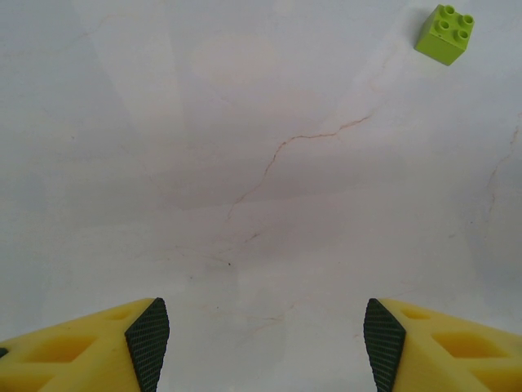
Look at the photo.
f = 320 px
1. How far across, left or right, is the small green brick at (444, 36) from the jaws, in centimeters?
13.5 centimeters to the right
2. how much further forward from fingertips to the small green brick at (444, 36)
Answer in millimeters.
200 millimeters
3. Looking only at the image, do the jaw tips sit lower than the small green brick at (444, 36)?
yes
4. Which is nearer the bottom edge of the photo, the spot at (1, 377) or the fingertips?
the spot at (1, 377)
